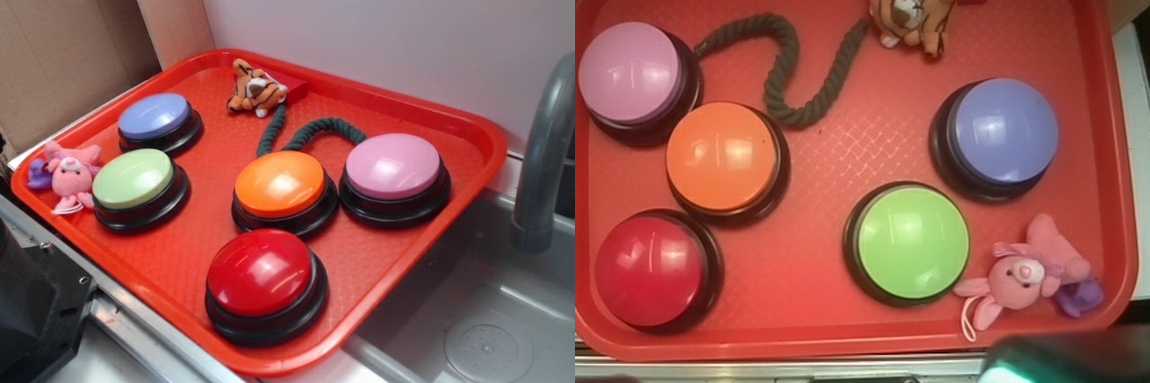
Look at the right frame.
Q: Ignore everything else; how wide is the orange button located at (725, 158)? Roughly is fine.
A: 8 cm
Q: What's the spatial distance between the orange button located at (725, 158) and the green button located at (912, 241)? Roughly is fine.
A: 13 cm
